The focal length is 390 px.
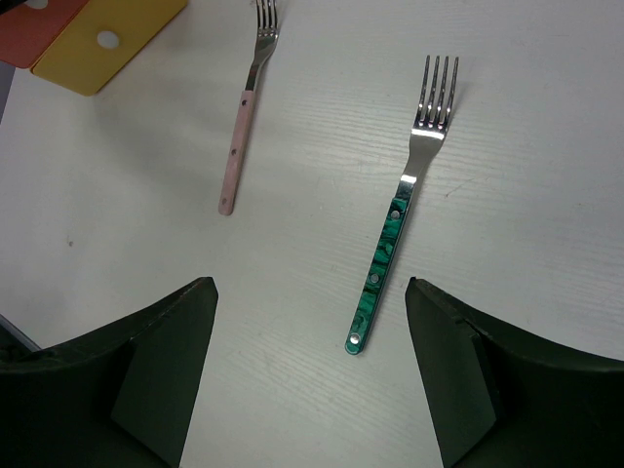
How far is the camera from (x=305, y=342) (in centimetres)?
29.8

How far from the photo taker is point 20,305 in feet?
1.68

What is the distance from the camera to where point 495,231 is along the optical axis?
242 millimetres

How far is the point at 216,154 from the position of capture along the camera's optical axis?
0.37 m

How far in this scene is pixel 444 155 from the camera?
264 mm

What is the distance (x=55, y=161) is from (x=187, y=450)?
41.9cm

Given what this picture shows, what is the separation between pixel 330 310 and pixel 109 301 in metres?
0.27

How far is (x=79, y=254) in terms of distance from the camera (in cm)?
46.3

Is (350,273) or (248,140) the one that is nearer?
(350,273)

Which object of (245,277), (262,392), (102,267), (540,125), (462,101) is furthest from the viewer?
(102,267)

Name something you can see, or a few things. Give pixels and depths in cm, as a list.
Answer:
- pink-handled fork [242,132]: 34.8 cm
- teal-handled fork [395,219]: 26.5 cm

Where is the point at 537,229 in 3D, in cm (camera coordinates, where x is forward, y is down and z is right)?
(23.1, -0.2, 13.9)

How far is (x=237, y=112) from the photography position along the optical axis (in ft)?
1.20

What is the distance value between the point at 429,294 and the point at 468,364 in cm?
3.4

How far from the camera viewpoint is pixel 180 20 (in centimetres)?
42.5

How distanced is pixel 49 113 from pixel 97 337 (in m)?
0.59

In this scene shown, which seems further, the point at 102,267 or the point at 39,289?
the point at 39,289

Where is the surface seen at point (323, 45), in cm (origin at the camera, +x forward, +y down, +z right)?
(32.6, -16.0, 1.2)
